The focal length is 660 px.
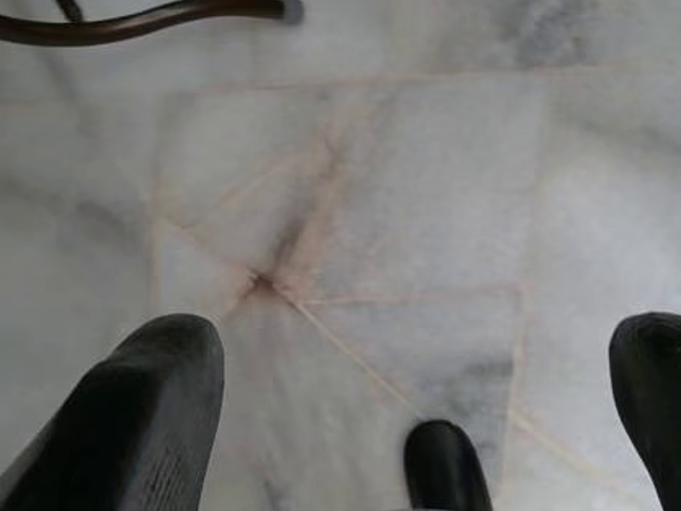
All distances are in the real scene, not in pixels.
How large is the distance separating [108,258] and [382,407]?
34.9 centimetres

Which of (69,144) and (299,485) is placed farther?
(69,144)

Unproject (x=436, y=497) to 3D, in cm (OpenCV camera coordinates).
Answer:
(8.8, 22.2, 58.8)

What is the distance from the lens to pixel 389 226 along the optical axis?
0.679 metres

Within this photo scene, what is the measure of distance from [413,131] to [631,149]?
0.715 ft

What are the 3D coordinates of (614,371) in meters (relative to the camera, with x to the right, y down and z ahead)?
(0.042, 0.018, 0.101)

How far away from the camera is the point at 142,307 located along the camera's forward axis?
70.3 cm

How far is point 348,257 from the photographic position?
67.8 cm

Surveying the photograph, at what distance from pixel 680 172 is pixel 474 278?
8.94 inches

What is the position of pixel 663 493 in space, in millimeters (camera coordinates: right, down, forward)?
(43, 32, 86)

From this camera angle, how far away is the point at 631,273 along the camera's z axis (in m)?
0.639

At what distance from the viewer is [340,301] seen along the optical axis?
670 mm

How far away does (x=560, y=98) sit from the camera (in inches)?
26.95

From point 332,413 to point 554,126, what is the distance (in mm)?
370

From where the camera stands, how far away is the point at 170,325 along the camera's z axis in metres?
0.093

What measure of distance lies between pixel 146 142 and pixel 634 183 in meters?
0.527

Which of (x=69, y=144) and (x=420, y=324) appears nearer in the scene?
(x=420, y=324)

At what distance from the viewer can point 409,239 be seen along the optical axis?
2.209 feet

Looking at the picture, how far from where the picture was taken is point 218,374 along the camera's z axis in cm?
9.4

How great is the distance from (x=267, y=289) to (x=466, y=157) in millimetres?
248
